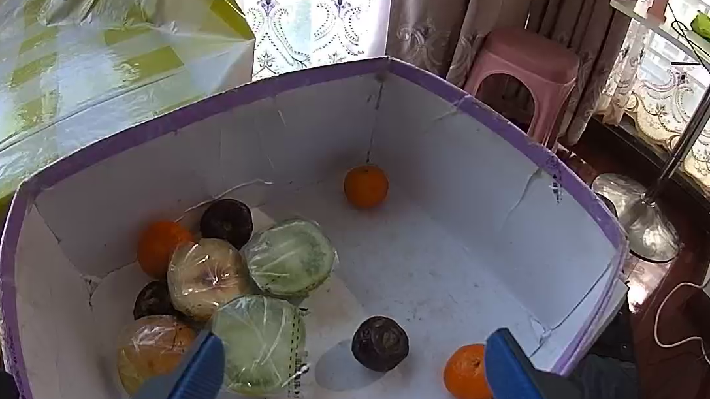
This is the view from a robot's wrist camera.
What's the actual width across the dark fruit at pixel (381, 340)?
3.6 cm.
what is distance of the orange at pixel (464, 369) to the camera
23.6 cm.
The pink stool at pixel (544, 66) — depth?
94.8 cm.
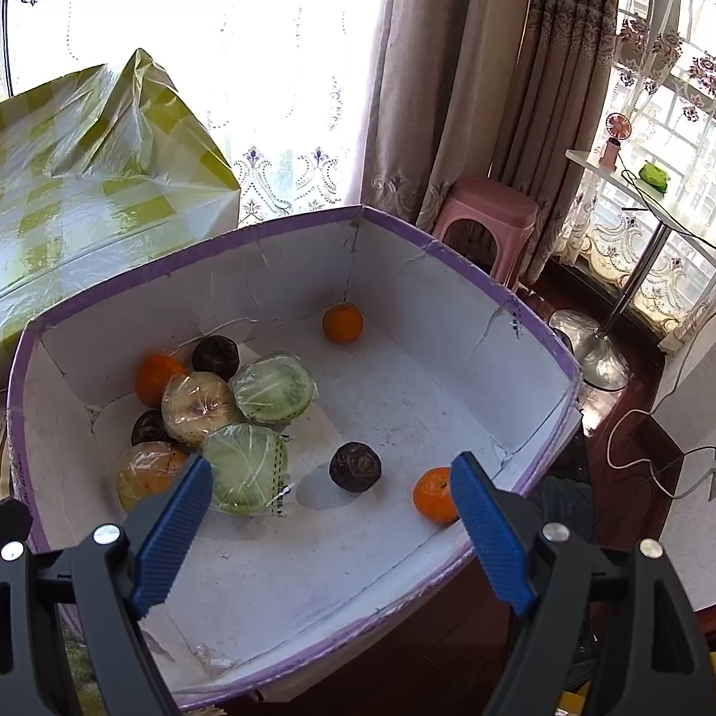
what is distance of the dark fruit at pixel (355, 465) to the camera
25.1 cm.
The orange at pixel (431, 492) — depth?
23.6 cm.
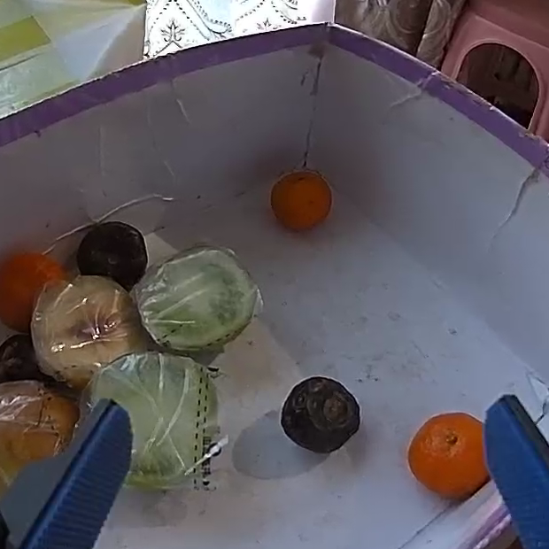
what is distance of the dark fruit at pixel (319, 412) to the camera
25.0 cm.
The orange at pixel (446, 448) — depth?
23.3 cm.
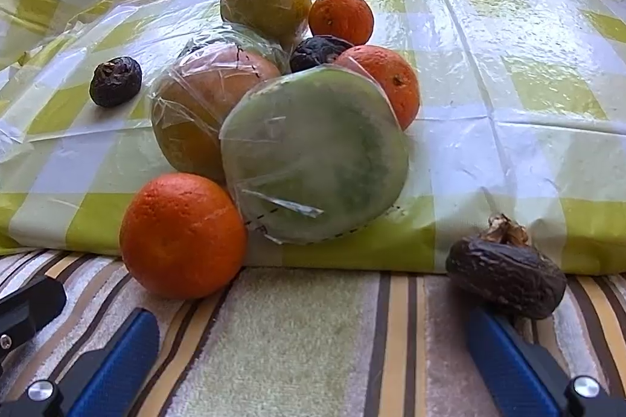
what is distance of the green fruit at pixel (313, 146) to the camera
12.0 cm.
